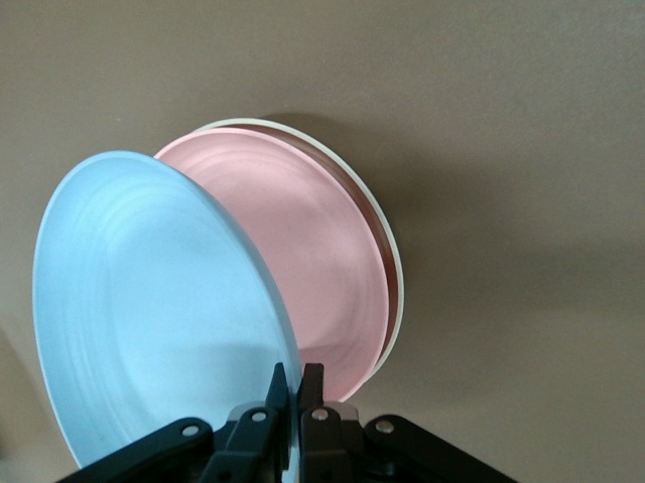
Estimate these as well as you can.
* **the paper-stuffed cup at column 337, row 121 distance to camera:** Not in view
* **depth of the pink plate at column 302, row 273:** 25.2 cm
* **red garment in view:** No
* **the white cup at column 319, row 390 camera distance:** Not in frame
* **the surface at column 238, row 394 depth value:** 18.7 cm
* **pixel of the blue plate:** column 152, row 313
